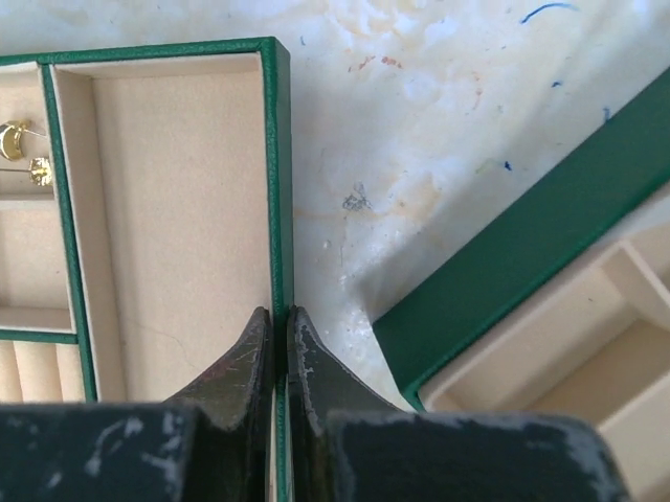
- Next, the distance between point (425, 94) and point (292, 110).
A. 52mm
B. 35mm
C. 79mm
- A. 52mm
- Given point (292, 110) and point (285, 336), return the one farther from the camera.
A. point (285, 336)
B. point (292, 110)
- B. point (292, 110)
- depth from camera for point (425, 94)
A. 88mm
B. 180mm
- B. 180mm
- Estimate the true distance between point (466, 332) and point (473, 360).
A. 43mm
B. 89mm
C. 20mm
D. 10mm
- D. 10mm
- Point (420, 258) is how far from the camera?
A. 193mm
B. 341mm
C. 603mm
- A. 193mm
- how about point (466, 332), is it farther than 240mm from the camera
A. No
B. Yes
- A. No
